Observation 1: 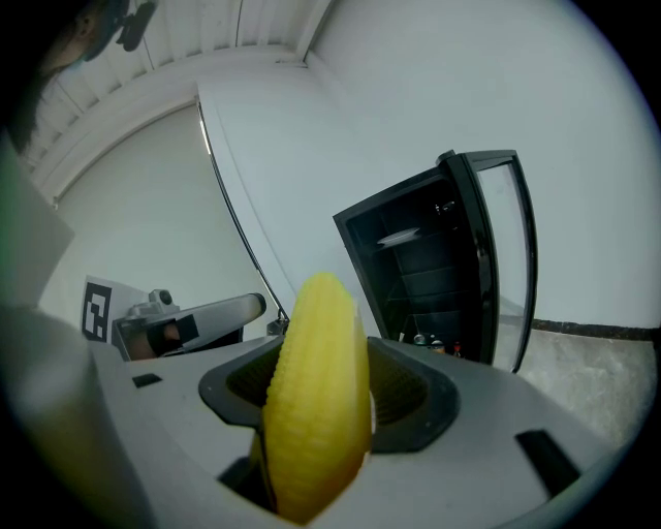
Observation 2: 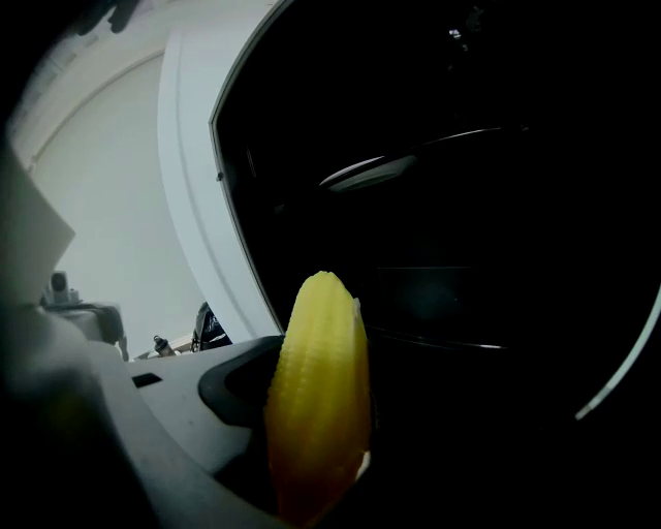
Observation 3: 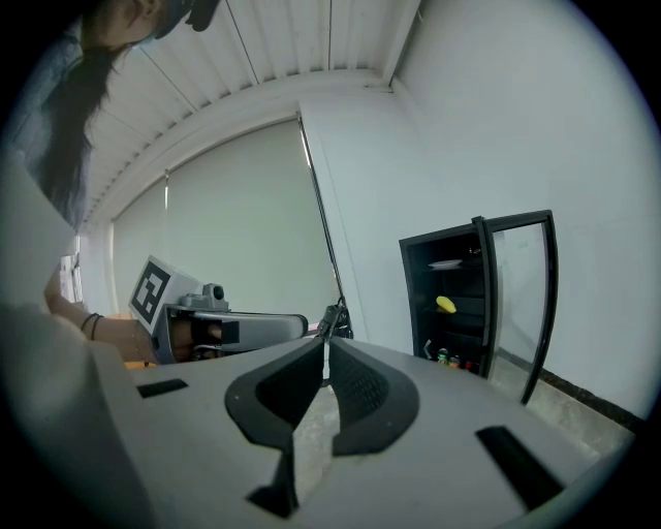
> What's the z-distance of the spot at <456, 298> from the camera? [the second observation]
Roughly 323 mm from the viewpoint.
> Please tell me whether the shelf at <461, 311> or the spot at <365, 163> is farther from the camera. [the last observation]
The spot at <365, 163> is more distant.
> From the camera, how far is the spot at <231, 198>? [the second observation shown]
178 mm.
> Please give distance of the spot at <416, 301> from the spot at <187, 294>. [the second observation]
approx 1077 mm
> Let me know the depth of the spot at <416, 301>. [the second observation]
Maybe 397 mm.
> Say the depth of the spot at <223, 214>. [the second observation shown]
Roughly 191 mm.
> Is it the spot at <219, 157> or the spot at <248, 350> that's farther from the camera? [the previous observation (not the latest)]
My answer is the spot at <219, 157>.
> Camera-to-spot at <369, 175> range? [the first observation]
Somewhere near 989 mm.
